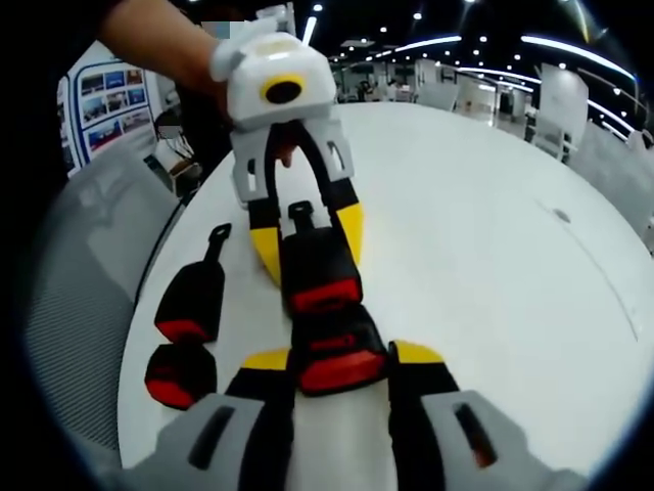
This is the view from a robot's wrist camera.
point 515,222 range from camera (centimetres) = 19.7
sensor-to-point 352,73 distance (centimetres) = 422.8
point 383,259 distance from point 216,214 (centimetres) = 23.9
